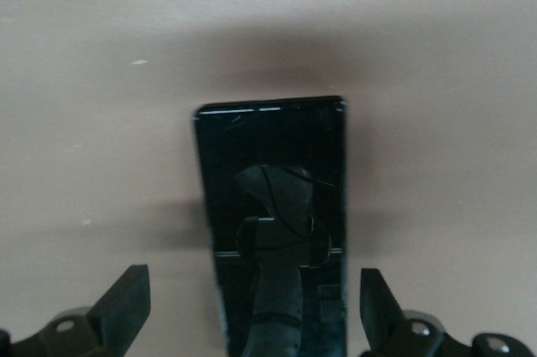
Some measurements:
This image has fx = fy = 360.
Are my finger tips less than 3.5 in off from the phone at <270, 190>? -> yes
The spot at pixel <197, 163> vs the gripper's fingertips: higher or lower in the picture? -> higher
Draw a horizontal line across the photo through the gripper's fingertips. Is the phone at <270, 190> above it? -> yes
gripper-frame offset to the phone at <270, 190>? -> right 0.2 in, then up 1.4 in, then forward 0.6 in
